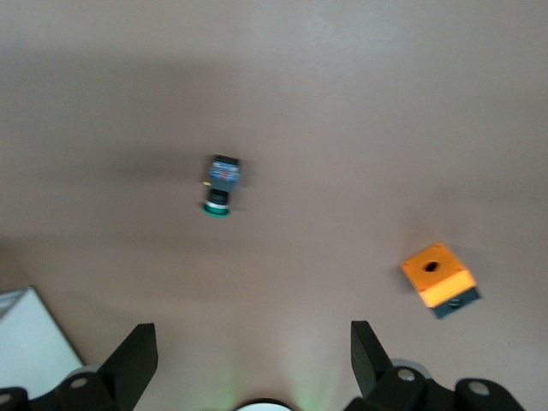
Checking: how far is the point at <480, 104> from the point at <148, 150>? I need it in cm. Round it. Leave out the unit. 44
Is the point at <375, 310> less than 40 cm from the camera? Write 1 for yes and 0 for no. 0
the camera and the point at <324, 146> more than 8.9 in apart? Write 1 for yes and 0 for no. 1
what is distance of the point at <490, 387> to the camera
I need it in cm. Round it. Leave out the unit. 9
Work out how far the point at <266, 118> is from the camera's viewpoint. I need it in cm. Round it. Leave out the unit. 43
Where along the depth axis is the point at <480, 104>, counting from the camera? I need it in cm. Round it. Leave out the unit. 43
